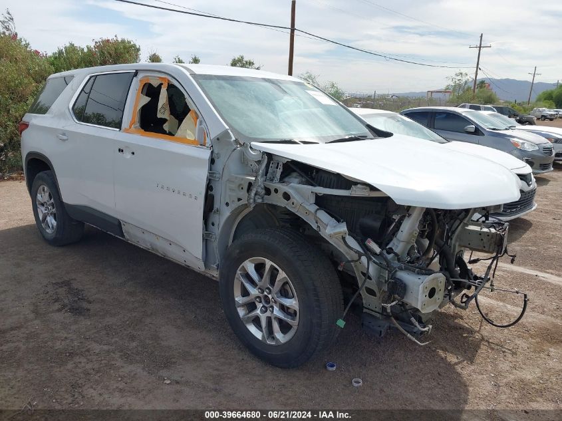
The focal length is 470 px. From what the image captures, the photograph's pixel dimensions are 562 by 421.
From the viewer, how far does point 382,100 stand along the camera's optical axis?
121 ft

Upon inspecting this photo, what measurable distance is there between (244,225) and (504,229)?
1.98 m

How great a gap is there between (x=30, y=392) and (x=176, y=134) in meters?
2.06

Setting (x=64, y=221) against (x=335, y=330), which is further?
(x=64, y=221)

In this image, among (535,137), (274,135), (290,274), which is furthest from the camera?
(535,137)

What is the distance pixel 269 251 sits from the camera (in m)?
3.04

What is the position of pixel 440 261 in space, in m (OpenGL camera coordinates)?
(1.19, -0.38, -3.48)

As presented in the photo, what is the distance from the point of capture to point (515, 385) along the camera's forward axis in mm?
3117

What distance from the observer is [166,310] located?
4.07m

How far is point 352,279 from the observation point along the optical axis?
336cm

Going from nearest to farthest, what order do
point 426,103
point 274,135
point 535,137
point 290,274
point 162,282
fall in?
point 290,274, point 274,135, point 162,282, point 535,137, point 426,103

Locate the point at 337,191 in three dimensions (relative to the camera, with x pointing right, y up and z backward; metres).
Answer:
(0.35, 0.12, -2.90)

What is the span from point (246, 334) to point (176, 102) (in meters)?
1.96

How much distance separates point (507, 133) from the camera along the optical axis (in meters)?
10.1

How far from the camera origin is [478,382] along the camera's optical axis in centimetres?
315

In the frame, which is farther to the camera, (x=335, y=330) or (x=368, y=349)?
(x=368, y=349)

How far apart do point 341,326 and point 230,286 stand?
87cm

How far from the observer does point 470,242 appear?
11.8 ft

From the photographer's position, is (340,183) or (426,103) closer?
(340,183)

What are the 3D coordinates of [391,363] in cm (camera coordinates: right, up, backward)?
(79, -110, -336)

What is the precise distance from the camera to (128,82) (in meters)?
4.26

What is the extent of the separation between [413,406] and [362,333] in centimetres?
94

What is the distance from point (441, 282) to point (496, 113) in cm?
1111
